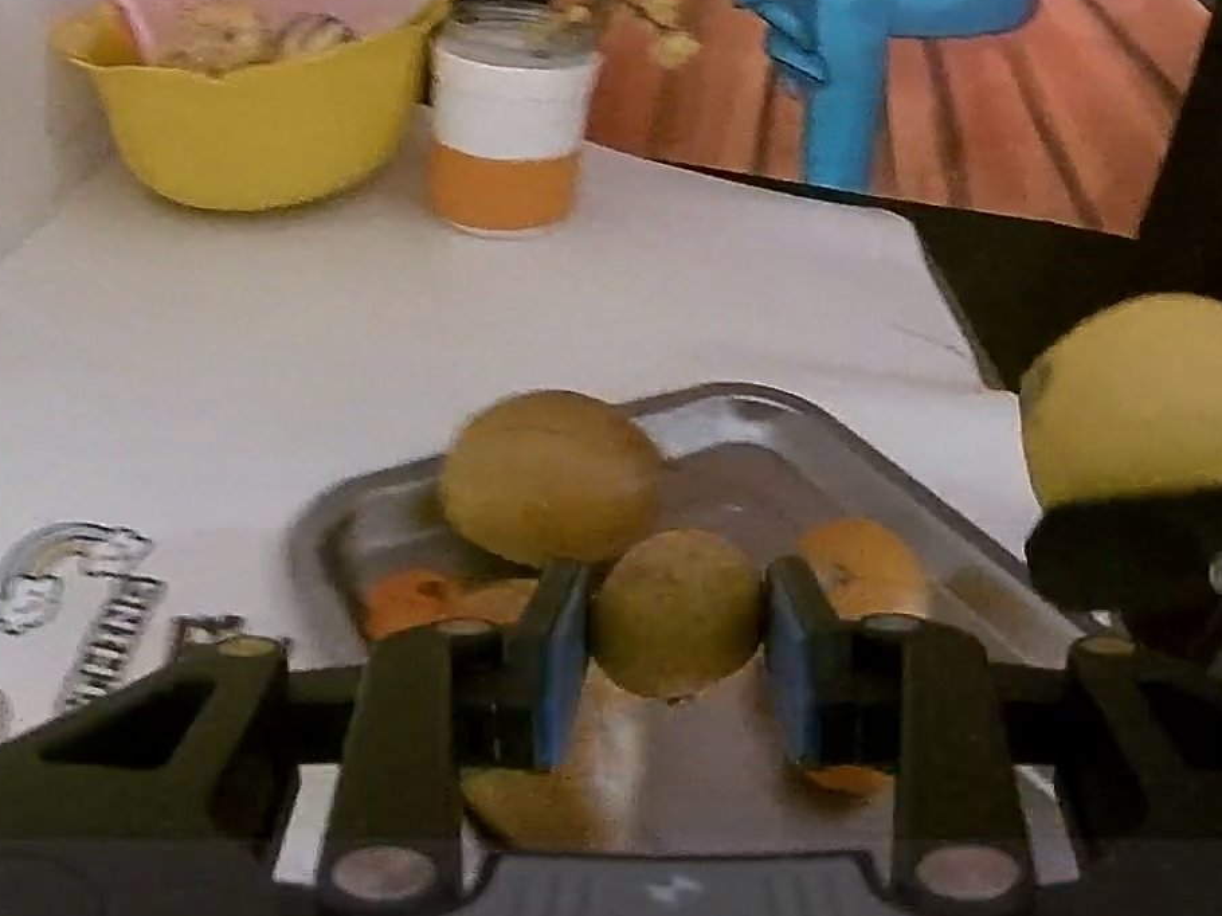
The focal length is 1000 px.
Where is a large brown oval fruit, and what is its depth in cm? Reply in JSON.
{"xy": [551, 474], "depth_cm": 28.4}
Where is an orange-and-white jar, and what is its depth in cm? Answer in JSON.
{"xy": [514, 79], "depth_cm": 45.3}
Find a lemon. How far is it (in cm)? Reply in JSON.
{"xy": [1163, 395], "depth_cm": 14.6}
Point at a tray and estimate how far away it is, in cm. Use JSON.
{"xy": [760, 468], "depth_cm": 36.3}
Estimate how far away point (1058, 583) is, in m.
0.151
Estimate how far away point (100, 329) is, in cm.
37.4
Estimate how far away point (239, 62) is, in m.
0.406
